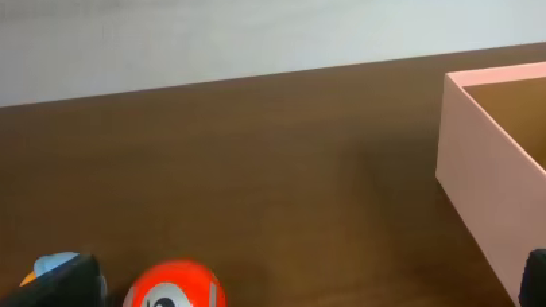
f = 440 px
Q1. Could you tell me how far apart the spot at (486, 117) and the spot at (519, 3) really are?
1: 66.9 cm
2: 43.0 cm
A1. 2

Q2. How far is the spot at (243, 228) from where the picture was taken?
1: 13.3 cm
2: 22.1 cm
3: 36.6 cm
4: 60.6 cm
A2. 3

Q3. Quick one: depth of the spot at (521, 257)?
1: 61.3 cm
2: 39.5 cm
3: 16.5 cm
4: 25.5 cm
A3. 4

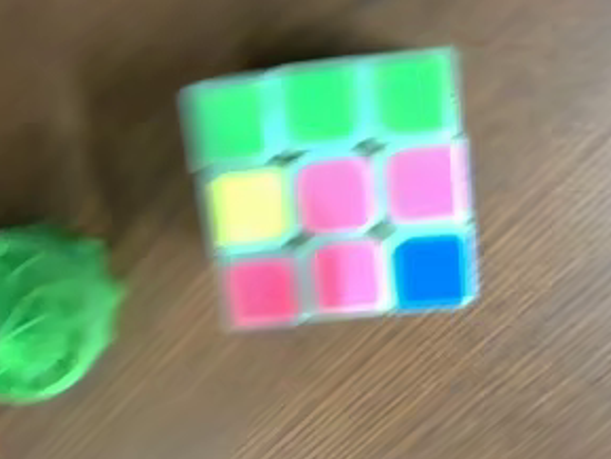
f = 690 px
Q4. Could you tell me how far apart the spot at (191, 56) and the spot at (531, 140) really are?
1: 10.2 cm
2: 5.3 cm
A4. 1

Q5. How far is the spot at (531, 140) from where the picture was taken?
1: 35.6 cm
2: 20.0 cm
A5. 2

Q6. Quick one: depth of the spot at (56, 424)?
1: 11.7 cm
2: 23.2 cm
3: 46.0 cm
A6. 2

